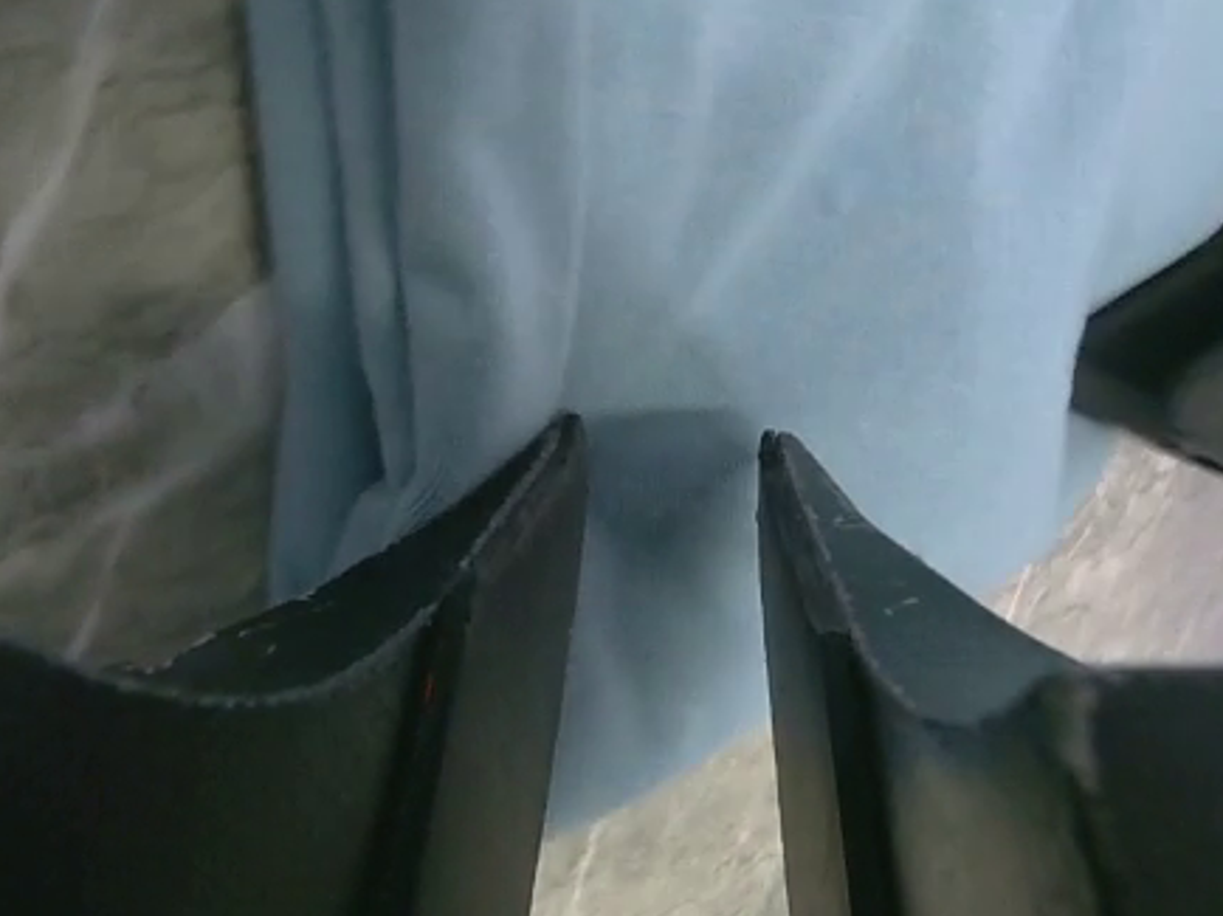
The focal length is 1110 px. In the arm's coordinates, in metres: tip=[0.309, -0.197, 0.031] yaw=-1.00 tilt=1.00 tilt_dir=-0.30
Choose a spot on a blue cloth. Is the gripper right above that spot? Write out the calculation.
Blue cloth: at (765, 18)
Going straight down, the gripper lands at: (569, 414)
Offset right in the picture: about 0.039 m
Offset up in the picture: about 0.055 m
Picture right, in the arm's axes = (cos(yaw), sin(yaw)) = (cos(-1.00), sin(-1.00)) = (0.540, -0.841)
Picture up, in the arm's axes = (-sin(yaw), cos(yaw)) = (0.841, 0.540)
Move = offset right * picture right + offset up * picture up = 0.039 * (0.540, -0.841) + 0.055 * (0.841, 0.540) = (0.067, -0.003) m
Target = tip + move = (0.309, -0.197) + (0.067, -0.003) = (0.376, -0.200) m
Distance to move = sqrt(0.067^2 + (-0.003)^2) = 0.067 m
Lined up (within 0.02 m)? 0.067 >= 0.02, so no
